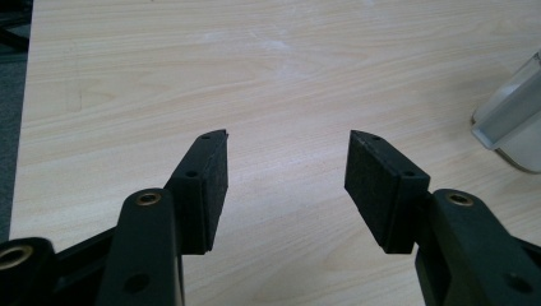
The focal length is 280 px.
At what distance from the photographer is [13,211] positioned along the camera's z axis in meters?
0.156

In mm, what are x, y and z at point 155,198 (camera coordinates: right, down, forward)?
(-31, 12, 75)

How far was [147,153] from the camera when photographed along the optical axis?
0.188 m

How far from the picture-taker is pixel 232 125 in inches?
8.32

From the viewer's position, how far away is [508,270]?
52 mm

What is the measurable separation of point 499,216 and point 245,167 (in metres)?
0.184

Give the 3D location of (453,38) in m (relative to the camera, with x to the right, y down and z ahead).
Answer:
(0.223, -0.139, 0.334)

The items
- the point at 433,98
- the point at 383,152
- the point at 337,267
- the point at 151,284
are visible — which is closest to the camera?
the point at 151,284

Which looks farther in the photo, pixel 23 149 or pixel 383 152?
pixel 23 149

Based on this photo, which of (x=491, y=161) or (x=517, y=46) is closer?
(x=491, y=161)

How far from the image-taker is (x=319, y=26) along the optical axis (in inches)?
12.13

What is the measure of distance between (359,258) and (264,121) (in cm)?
11.7

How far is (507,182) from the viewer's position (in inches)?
8.46

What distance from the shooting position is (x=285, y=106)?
9.07 inches

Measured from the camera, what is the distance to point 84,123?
0.641 ft

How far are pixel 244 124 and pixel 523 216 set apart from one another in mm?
215

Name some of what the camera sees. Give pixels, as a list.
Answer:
- clear container [514,115]

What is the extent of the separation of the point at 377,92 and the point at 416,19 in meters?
0.169
